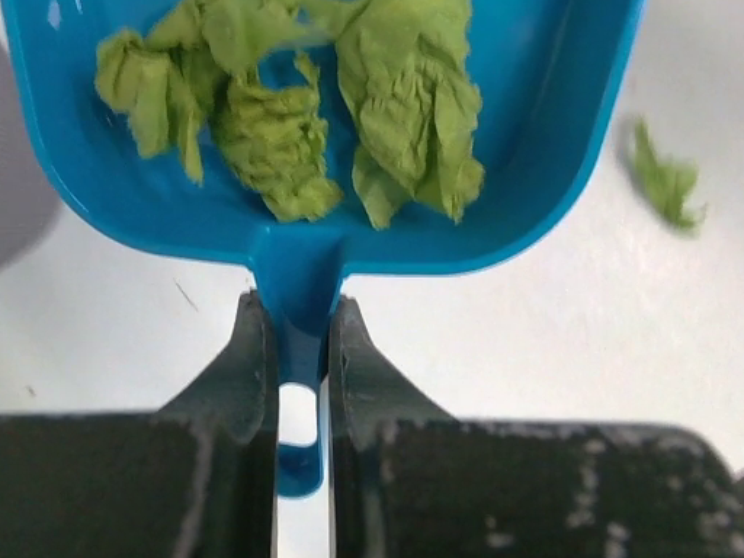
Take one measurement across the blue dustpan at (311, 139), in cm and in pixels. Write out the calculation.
True size ≈ 11.5 cm
Edges: (32, 139), (602, 139)
Size in the image = 602 − 32 = 570 px
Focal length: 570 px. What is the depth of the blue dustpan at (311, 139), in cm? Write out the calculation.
Distance from the camera = focal length × true size ÷ size in the image = 570 × 11.5 ÷ 570 = 11.5 cm
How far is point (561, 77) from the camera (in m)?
0.12
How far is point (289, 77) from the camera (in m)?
0.13
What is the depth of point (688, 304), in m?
0.37
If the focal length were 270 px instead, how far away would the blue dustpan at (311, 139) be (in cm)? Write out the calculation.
Distance from the camera = focal length × true size ÷ size in the image = 270 × 11.5 ÷ 570 = 5.4 cm
